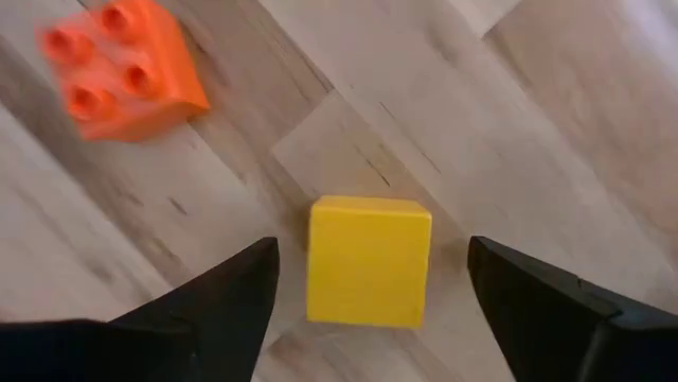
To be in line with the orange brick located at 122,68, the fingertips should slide 2.8 inches to the left.
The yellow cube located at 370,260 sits 1.0 inches from the gripper's fingertips.
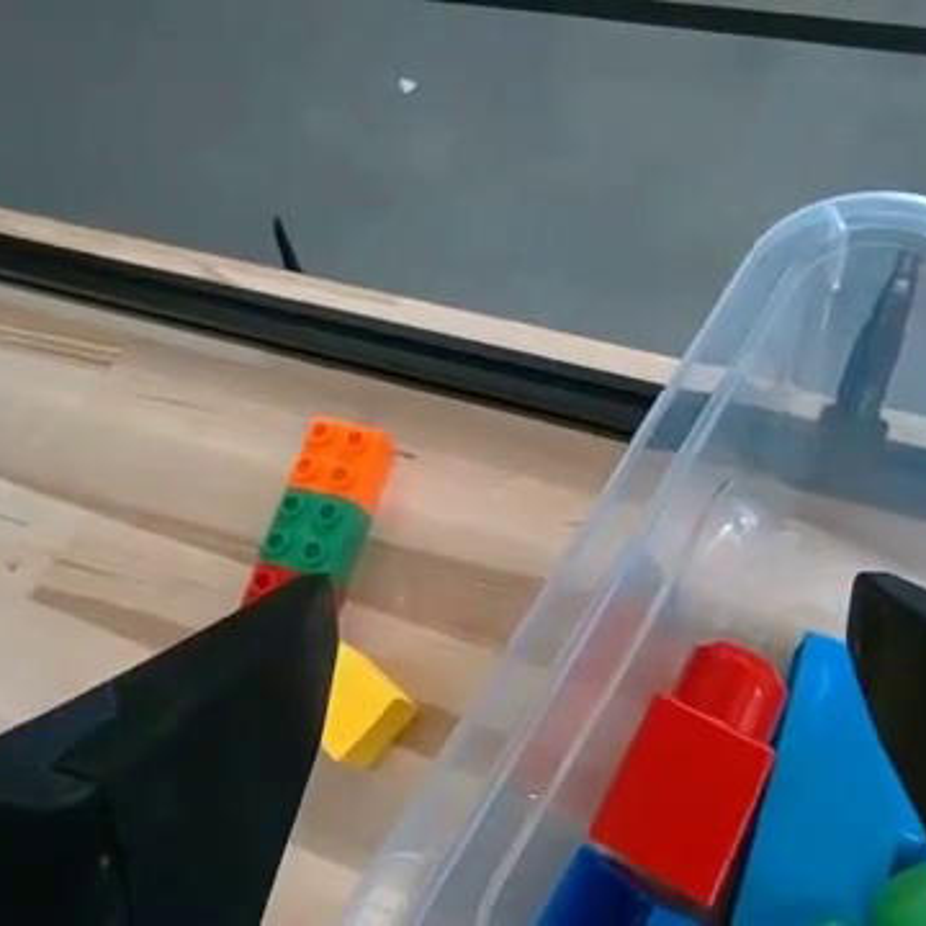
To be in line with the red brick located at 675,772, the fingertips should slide 1.0 inches to the right.
